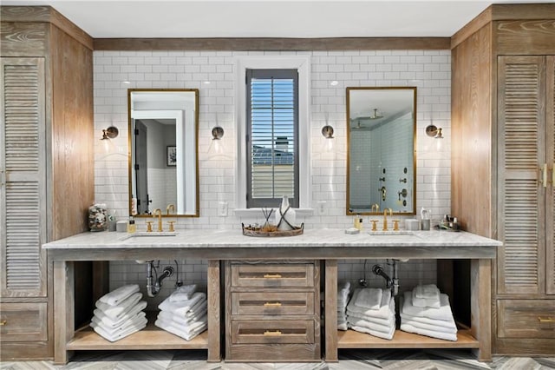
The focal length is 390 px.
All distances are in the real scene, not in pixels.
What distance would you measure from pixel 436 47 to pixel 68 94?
10.9ft

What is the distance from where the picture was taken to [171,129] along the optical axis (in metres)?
3.68

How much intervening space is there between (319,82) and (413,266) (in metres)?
1.98

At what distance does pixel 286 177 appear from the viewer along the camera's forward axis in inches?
148

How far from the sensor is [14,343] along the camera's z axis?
9.86 feet

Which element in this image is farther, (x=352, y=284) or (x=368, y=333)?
(x=352, y=284)

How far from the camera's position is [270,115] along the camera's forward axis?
3.76 m

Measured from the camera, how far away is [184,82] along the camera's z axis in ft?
12.1

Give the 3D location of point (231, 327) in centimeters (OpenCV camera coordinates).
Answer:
(-36, 111, 301)

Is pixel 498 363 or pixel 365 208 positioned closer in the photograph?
pixel 498 363

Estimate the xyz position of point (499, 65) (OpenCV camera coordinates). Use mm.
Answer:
(1735, -930, 3008)

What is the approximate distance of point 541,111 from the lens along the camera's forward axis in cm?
300

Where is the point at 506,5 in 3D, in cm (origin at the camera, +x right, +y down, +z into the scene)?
(177, -138, 297)

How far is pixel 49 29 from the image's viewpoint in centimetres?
300

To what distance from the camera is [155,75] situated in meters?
3.68

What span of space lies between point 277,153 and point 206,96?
0.86 meters

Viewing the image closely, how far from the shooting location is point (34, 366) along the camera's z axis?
115 inches

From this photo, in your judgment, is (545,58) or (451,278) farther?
(451,278)

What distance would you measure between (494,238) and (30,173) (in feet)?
12.0

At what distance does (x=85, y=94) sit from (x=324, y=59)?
224cm

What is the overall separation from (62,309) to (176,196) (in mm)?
1311
